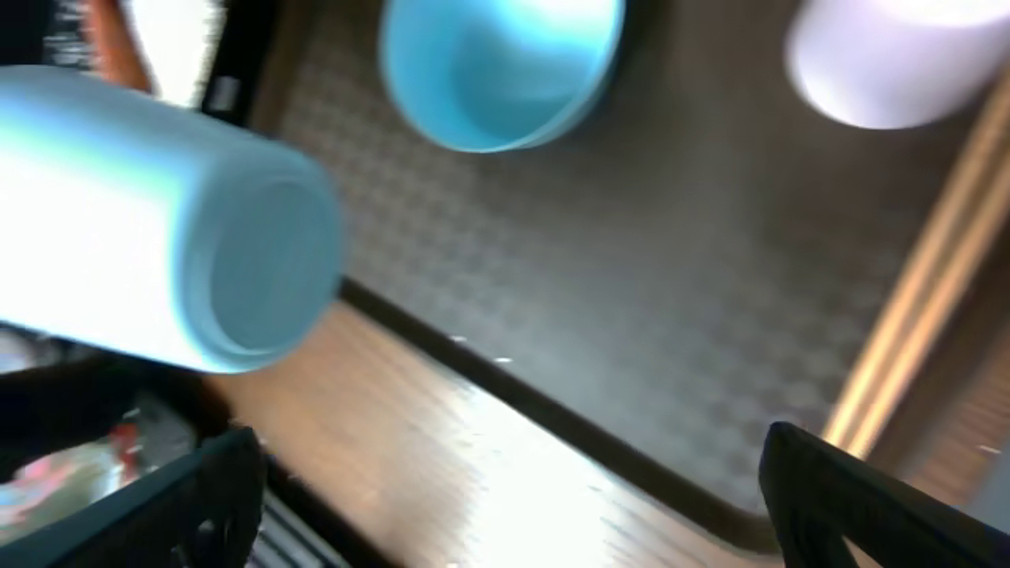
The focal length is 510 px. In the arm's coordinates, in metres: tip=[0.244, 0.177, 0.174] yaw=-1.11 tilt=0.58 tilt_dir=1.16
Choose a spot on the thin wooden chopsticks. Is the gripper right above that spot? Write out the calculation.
Thin wooden chopsticks: pixel (906, 330)
Going straight down, the gripper lands at: (639, 351)
Gap right in the picture ≈ 0.111 m
Gap up in the picture ≈ 0.016 m
Picture right, in the arm's axes = (cos(yaw), sin(yaw)) = (cos(-1.11), sin(-1.11)) = (0.445, -0.896)
Picture up, in the arm's axes = (-sin(yaw), cos(yaw)) = (0.896, 0.445)
Move = gap right * picture right + gap up * picture up = 0.111 * (0.445, -0.896) + 0.016 * (0.896, 0.445) = (0.064, -0.092) m
New position = tip + move = (0.244, 0.177) + (0.064, -0.092) = (0.308, 0.085) m
Length of the move = sqrt(0.064^2 + (-0.092)^2) = 0.112 m
Lined up (within 0.02 m)? 0.112 >= 0.02, so no
